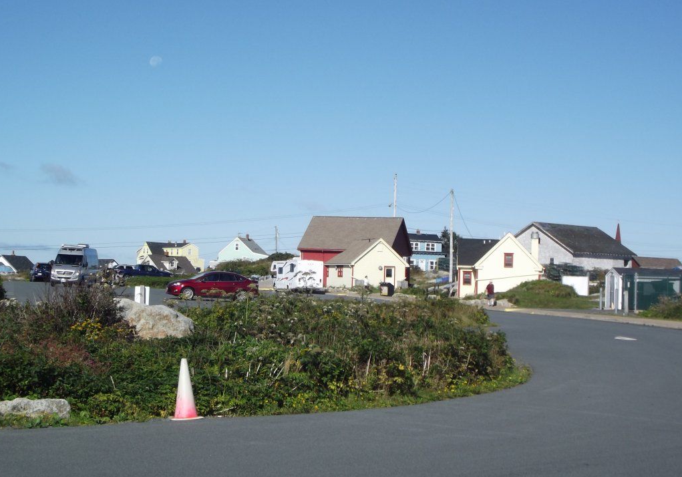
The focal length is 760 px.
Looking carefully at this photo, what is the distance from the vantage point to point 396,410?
10887 millimetres

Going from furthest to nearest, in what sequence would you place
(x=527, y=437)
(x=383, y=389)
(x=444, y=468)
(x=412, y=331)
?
(x=412, y=331), (x=383, y=389), (x=527, y=437), (x=444, y=468)

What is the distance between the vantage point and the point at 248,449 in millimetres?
8000

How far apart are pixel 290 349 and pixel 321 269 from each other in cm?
4452

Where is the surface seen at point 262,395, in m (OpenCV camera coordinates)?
(-1.12, 2.24, 10.91)

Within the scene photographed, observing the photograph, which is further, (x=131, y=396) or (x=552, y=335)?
(x=552, y=335)

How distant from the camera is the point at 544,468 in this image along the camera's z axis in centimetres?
732

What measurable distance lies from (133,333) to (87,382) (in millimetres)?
4443

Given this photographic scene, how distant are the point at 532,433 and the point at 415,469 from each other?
8.27 ft

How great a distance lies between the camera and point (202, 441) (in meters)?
8.37

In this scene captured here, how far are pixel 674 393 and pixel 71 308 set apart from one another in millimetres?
11052

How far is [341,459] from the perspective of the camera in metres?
7.55

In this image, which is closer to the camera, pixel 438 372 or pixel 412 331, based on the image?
pixel 438 372

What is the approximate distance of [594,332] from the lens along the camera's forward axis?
27100mm

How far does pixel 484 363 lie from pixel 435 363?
1.27 meters

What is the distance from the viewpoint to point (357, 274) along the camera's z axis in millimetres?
66881

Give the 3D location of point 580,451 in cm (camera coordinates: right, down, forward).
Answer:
(256, 227, 816)

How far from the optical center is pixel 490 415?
10397mm

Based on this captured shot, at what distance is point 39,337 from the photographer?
13.1 meters

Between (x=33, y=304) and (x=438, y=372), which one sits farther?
(x=33, y=304)

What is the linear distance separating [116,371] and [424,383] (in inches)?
196

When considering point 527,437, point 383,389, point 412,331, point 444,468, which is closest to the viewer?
point 444,468

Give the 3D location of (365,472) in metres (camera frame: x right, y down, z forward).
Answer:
(0.23, 2.16, 7.05)
